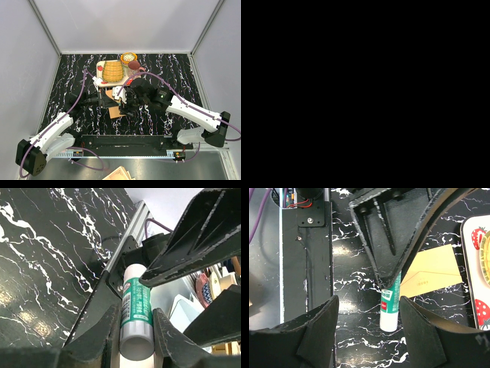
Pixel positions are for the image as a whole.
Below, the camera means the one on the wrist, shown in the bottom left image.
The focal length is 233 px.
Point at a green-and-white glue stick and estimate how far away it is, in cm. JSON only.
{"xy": [136, 308], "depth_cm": 13.5}
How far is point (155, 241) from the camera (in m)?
0.49
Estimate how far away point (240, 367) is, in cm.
3.2
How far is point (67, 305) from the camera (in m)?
0.40
